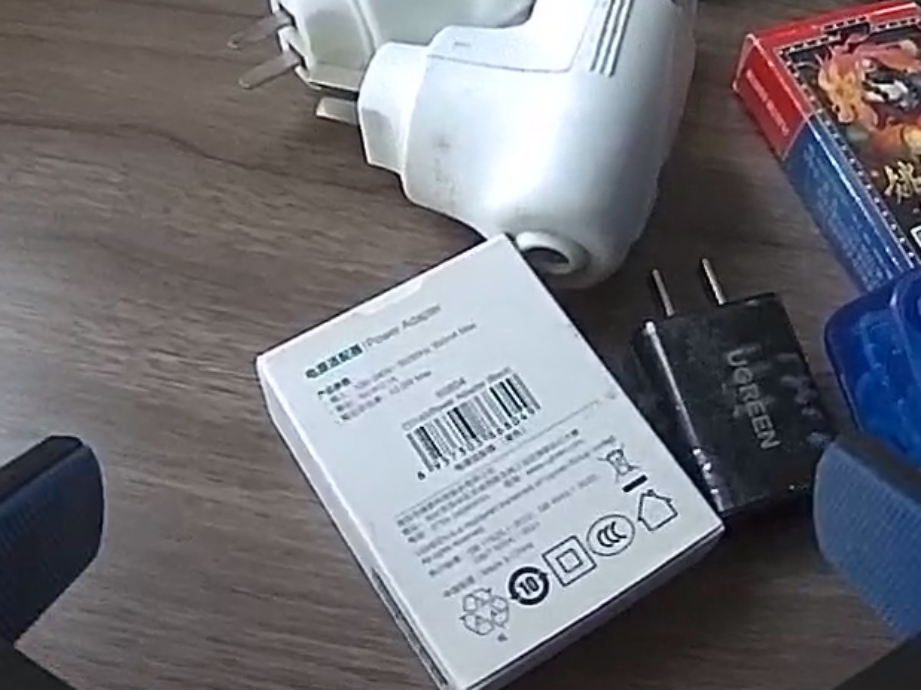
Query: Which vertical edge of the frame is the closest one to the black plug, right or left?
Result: right
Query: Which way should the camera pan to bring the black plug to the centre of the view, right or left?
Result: right
